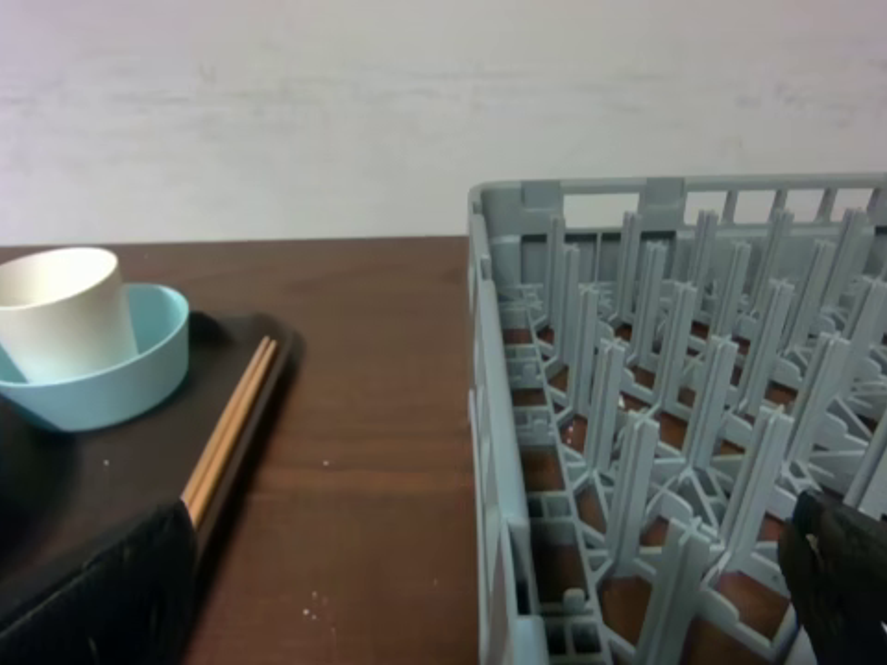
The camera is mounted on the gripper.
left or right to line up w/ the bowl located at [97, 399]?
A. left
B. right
A.
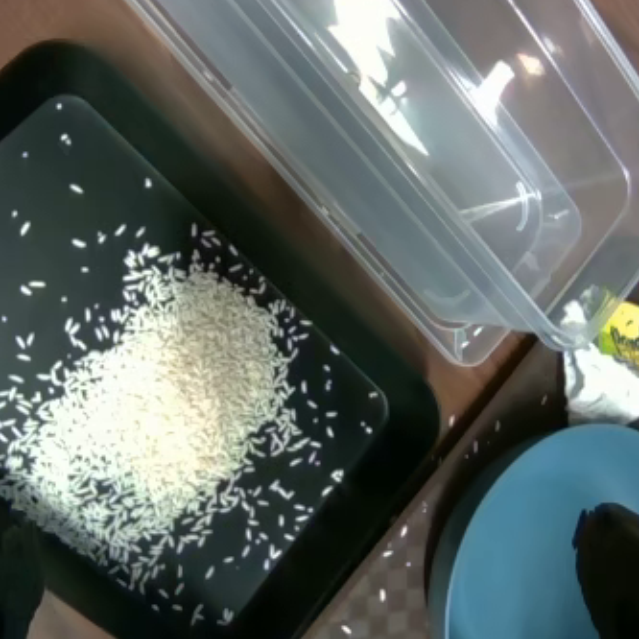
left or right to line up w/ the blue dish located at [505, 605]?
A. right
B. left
A.
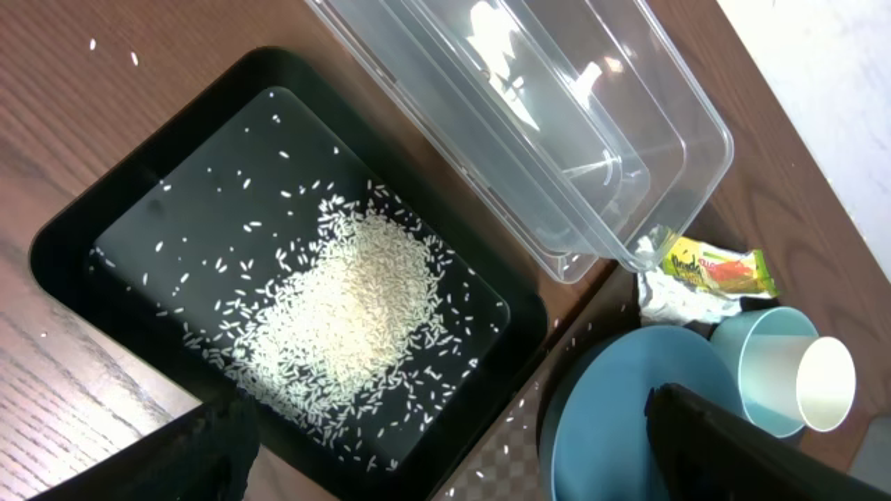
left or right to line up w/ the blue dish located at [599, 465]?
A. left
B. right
B.
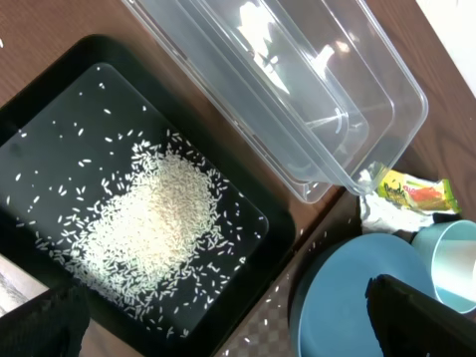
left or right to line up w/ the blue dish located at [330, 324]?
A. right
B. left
A.
